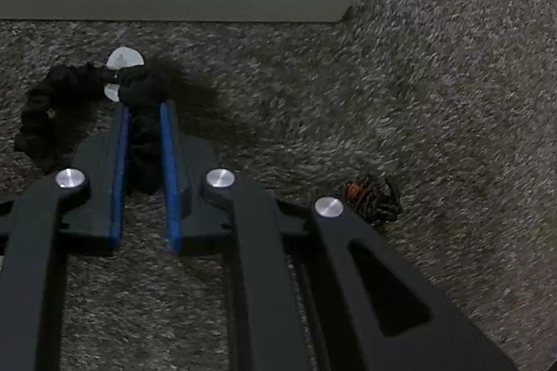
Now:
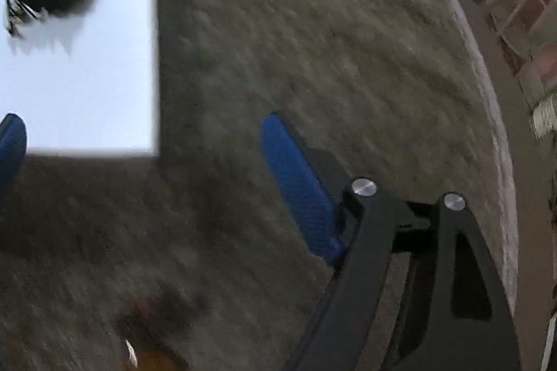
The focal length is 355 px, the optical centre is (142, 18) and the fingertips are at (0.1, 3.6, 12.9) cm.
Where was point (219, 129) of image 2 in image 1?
out of view
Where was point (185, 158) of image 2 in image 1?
[367, 10]
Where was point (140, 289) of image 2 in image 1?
[340, 174]
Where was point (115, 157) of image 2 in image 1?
out of view
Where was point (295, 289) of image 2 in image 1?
[475, 171]
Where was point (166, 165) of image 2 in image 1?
[352, 17]
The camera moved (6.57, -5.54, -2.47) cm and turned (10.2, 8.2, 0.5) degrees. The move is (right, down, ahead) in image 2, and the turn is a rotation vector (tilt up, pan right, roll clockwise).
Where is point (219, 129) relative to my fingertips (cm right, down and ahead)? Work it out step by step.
Match in image 1: out of view, so can't triangulate
Depth ≈ 20.1 cm
Right of the camera ≈ 4.6 cm
Down from the camera ≈ 6.6 cm
From the fingertips = (right, down, depth) − fingertips = (4.6, 6.6, 20.1) − (0.1, 3.6, 12.9) = (4.5, 3.0, 7.2) cm
Between the fingers? no
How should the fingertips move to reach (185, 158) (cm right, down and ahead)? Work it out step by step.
Match in image 1: (367, 10)
Lens distortion: too large to triangulate
Depth ≈ 19.1 cm
Right of the camera ≈ 2.5 cm
Down from the camera ≈ 8.0 cm
From the fingertips = (right, down, depth) − fingertips = (2.5, 8.0, 19.1) − (0.1, 3.6, 12.9) = (2.4, 4.4, 6.2) cm
Between the fingers? no
